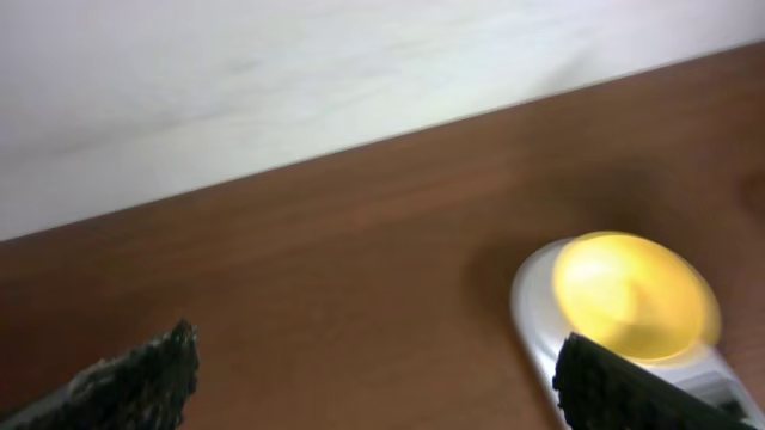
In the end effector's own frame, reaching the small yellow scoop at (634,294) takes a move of 24 cm to the right, 16 cm down and 23 cm forward.
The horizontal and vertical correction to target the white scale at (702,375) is 28 cm to the right and 21 cm down.
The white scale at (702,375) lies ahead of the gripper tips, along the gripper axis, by 17 cm.
